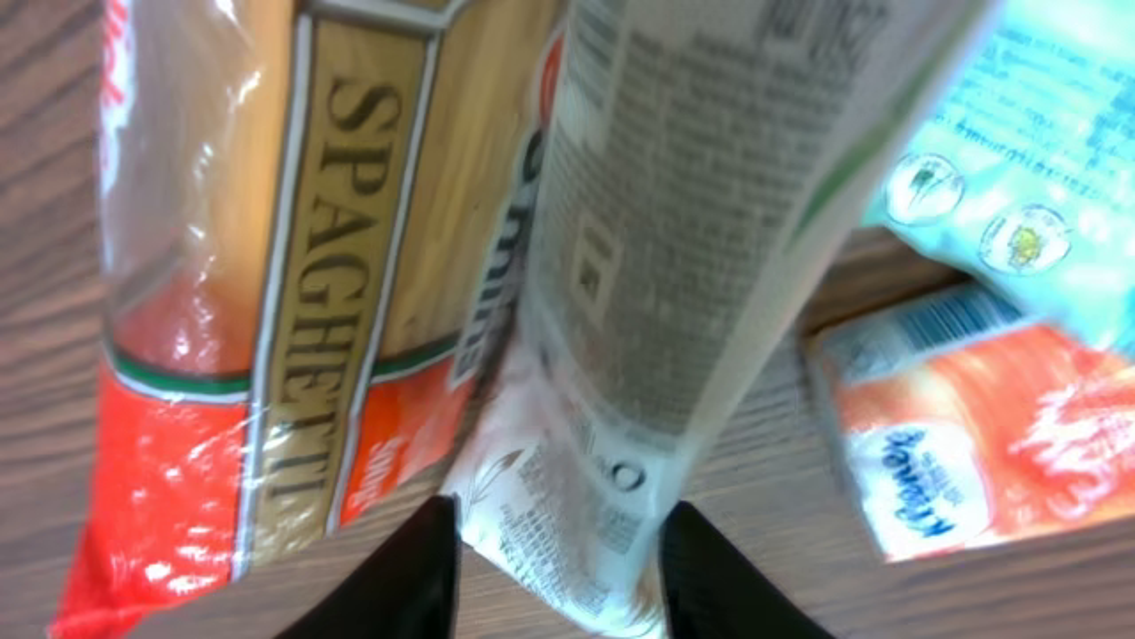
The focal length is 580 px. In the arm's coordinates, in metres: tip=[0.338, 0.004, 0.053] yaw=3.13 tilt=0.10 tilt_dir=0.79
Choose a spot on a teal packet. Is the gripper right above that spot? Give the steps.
Teal packet: pixel (1006, 194)
Spot straight below the gripper: (579, 342)
Offset right in the picture ~ 0.071 m
Offset up in the picture ~ 0.049 m
Picture right, in the arm's axes = (cos(yaw), sin(yaw)) = (cos(3.13), sin(3.13)) = (-1.000, 0.012)
Picture up, in the arm's axes = (-sin(yaw), cos(yaw)) = (-0.012, -1.000)
Move = offset right * picture right + offset up * picture up = 0.071 * (-1.000, 0.012) + 0.049 * (-0.012, -1.000) = (-0.072, -0.048) m
Target = tip + move = (0.338, 0.004) + (-0.072, -0.048) = (0.266, -0.044) m
Distance to move = sqrt((-0.072)**2 + (-0.048)**2) = 0.087 m
Lined up (within 0.02 m)? 0.087 >= 0.02, so no
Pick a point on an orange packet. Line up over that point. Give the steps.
Orange packet: pixel (983, 409)
Spot straight below the gripper: (579, 342)
Offset right in the picture ~ 0.083 m
Offset up in the picture ~ 0.005 m (measured in the arm's xy plane; from this camera angle, the point appears below the landing spot)
Picture right, in the arm's axes = (cos(yaw), sin(yaw)) = (cos(3.13), sin(3.13)) = (-1.000, 0.012)
Picture up, in the arm's axes = (-sin(yaw), cos(yaw)) = (-0.012, -1.000)
Move = offset right * picture right + offset up * picture up = 0.083 * (-1.000, 0.012) + 0.005 * (-0.012, -1.000) = (-0.083, -0.004) m
Target = tip + move = (0.338, 0.004) + (-0.083, -0.004) = (0.255, 0.000) m
Distance to move = sqrt((-0.083)**2 + (-0.004)**2) = 0.083 m
Lined up already (within 0.02 m)? 0.083 >= 0.02, so no
